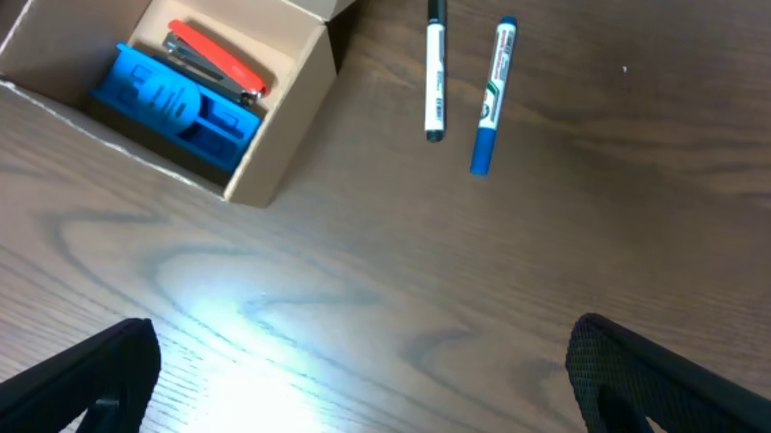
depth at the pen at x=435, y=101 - 14.4 inches
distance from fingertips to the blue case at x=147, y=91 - 13.3 inches
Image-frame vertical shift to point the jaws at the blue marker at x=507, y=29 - Up
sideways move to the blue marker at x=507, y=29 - 4.9 inches to the right
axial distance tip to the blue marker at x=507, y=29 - 12.7 inches
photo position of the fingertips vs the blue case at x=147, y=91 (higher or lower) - Lower
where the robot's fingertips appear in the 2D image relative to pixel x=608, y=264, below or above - Below
